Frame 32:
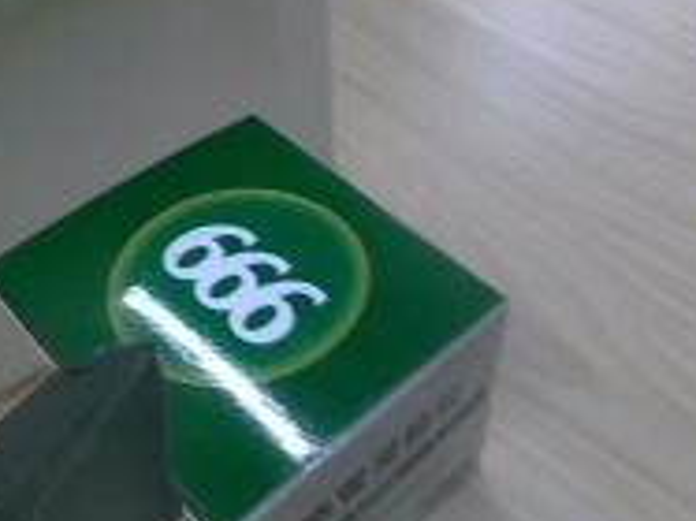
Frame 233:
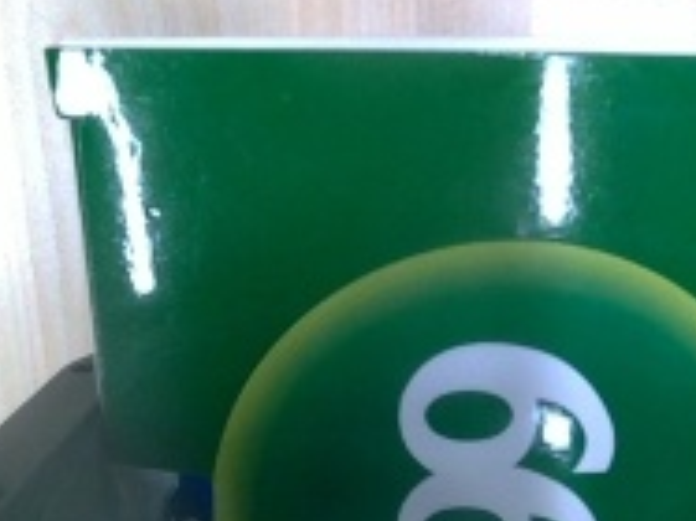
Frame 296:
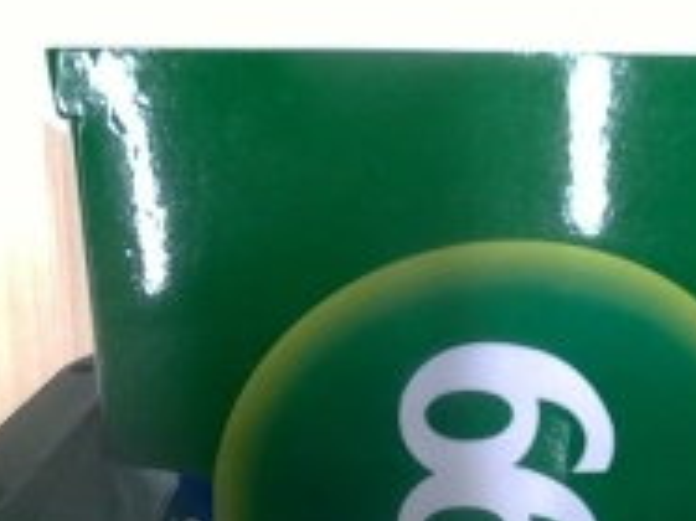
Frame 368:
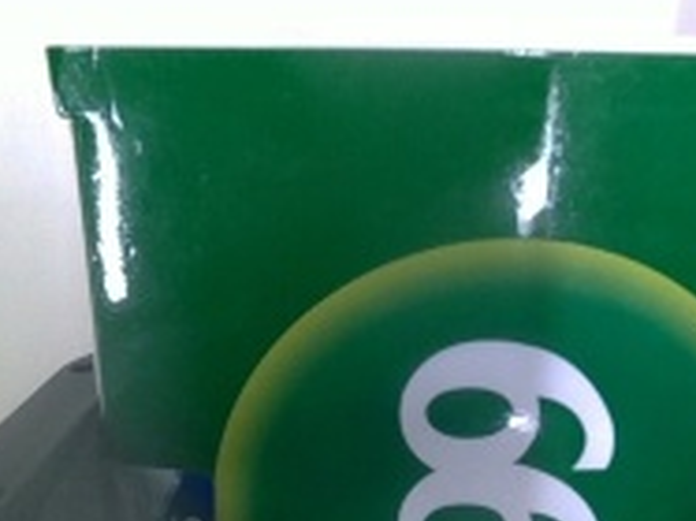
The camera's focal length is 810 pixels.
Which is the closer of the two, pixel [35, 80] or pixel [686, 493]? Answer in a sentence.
In the depth comparison of pixel [35, 80] and pixel [686, 493], the closer one is pixel [686, 493].

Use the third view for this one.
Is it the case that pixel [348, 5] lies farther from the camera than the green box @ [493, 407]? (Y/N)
Y.

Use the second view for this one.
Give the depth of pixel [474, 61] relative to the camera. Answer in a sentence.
The z-distance from the camera to pixel [474, 61] is 2.7 in.

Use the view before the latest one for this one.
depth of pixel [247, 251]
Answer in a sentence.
The z-distance from the camera to pixel [247, 251] is 2.9 in.

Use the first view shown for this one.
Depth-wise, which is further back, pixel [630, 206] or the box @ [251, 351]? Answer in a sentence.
Between pixel [630, 206] and the box @ [251, 351], the more distant from the lens is pixel [630, 206].

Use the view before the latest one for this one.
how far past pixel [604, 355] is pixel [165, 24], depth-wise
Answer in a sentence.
With pixel [604, 355] set to zero depth, pixel [165, 24] sits at 8.5 in.

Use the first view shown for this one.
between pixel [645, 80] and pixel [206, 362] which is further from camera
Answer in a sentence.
Comparing pixel [645, 80] with pixel [206, 362], the object at greater depth is pixel [645, 80].

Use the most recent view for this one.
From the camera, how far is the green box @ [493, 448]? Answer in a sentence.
The green box @ [493, 448] is at a depth of 3.0 in.

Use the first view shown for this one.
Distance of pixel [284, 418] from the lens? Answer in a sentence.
Along the camera's viewing axis, pixel [284, 418] is 5.8 in out.

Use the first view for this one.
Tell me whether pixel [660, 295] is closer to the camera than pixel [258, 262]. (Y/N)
N.

